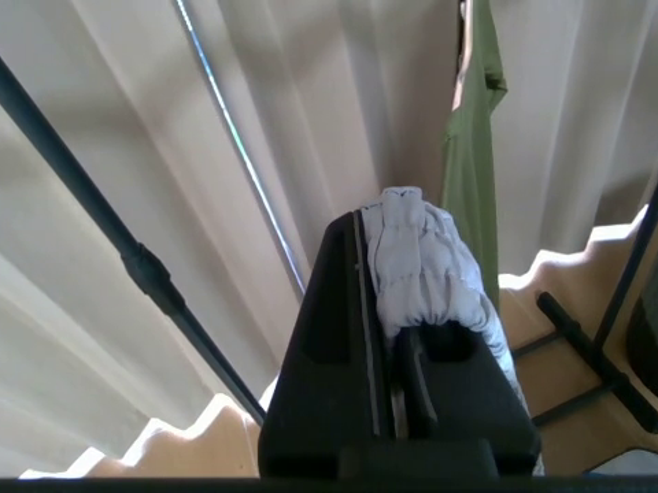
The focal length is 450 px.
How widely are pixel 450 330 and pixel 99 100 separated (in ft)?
2.18

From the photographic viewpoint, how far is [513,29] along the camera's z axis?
0.76 m

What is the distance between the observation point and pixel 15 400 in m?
0.94

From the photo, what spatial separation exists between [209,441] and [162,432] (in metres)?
0.14

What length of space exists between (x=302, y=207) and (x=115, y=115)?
1.057ft

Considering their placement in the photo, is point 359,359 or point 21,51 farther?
point 21,51

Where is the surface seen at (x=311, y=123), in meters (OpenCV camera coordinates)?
(-0.028, -0.199, 0.735)

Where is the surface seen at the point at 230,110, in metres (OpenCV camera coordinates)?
(-0.138, -0.192, 0.638)

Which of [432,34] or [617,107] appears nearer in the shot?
[432,34]

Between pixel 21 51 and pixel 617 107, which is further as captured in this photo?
pixel 617 107

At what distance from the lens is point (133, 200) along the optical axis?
0.71 metres

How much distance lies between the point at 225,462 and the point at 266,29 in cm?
101.1

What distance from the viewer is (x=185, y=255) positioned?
2.749 feet

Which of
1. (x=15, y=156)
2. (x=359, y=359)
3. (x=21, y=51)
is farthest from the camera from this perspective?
(x=15, y=156)

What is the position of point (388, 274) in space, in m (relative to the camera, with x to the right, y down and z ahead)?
(0.013, 0.006, 0.098)

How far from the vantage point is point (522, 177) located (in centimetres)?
100.7

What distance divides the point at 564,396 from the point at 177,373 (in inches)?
36.26

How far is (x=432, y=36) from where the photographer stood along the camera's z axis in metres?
0.70

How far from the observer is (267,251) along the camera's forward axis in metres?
0.86

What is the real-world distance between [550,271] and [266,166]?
94.5cm

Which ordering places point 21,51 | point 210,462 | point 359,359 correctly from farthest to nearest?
1. point 210,462
2. point 21,51
3. point 359,359

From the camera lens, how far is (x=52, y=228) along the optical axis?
0.72 metres

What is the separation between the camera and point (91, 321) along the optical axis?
846 mm
